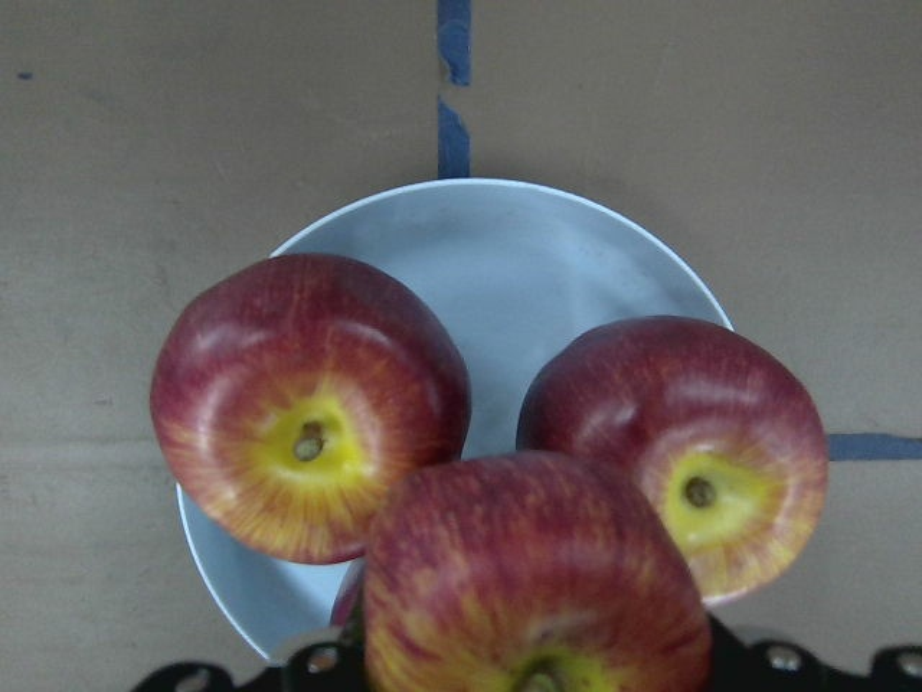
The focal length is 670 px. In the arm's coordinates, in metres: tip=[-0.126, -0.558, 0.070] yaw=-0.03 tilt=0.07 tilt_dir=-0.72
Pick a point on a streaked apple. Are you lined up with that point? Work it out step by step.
Streaked apple: pixel (677, 402)
Spot straight below the gripper: (488, 483)
Offset right in the picture: about 0.041 m
Offset up in the picture: about 0.042 m
Picture right, in the arm's axes = (cos(yaw), sin(yaw)) = (cos(-0.03), sin(-0.03)) = (1.000, -0.030)
Picture up, in the arm's axes = (-sin(yaw), cos(yaw)) = (0.030, 1.000)
Move = offset right * picture right + offset up * picture up = 0.041 * (1.000, -0.030) + 0.042 * (0.030, 1.000) = (0.042, 0.041) m
Target = tip + move = (-0.126, -0.558) + (0.042, 0.041) = (-0.084, -0.517) m
Length of the move = sqrt(0.042^2 + 0.041^2) = 0.059 m
Lined up (within 0.02 m)? 0.059 >= 0.02, so no
